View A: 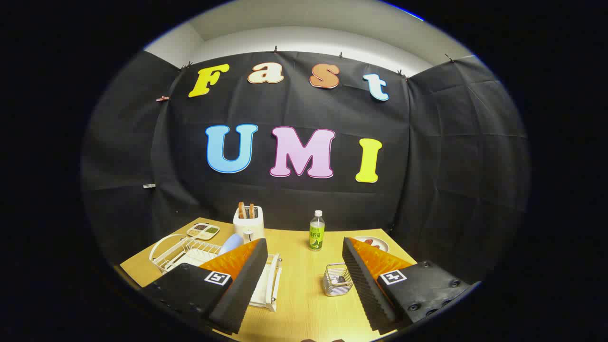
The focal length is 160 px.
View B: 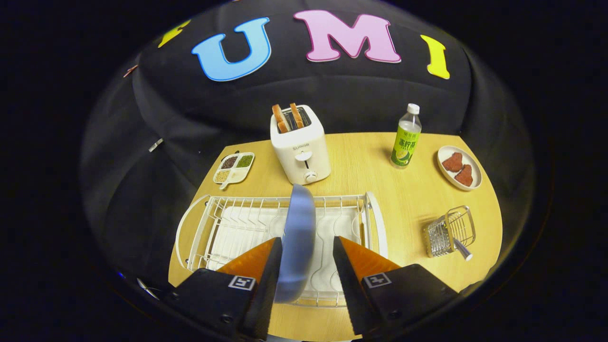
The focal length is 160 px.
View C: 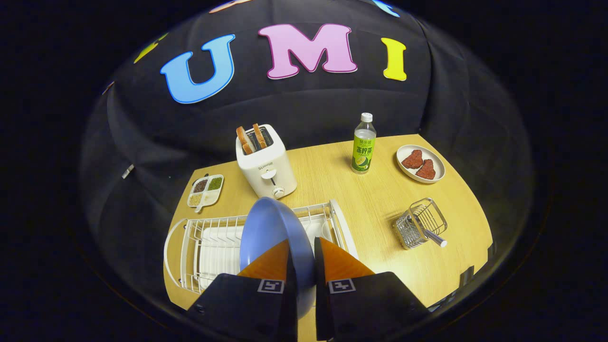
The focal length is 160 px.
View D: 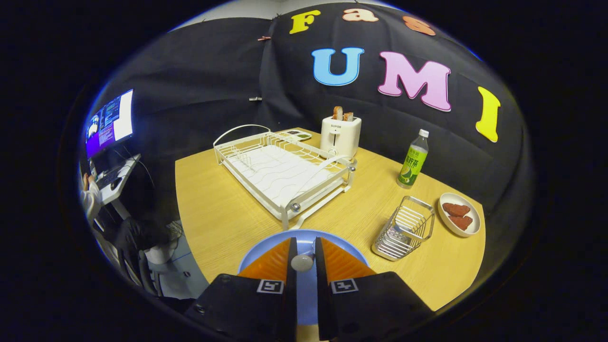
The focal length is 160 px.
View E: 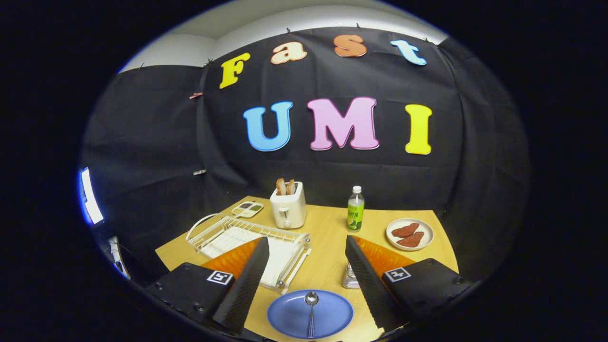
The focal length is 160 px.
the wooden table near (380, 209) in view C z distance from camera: 37.7 cm
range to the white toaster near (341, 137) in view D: 48.7 cm
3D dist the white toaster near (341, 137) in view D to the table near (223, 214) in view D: 43.2 cm
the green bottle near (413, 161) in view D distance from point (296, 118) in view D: 77.7 cm
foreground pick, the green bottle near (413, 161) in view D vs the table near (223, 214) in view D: The table
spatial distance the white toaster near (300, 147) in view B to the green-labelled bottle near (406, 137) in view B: 26.1 cm
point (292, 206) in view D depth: 24.9 cm
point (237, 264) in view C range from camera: 28.6 cm
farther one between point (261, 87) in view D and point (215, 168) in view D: Point (261, 87) in view D
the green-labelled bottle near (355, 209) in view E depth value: 52.8 cm
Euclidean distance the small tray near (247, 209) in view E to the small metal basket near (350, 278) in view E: 65.3 cm
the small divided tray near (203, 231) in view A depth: 60.6 cm
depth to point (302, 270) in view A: 47.2 cm
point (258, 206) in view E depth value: 81.2 cm
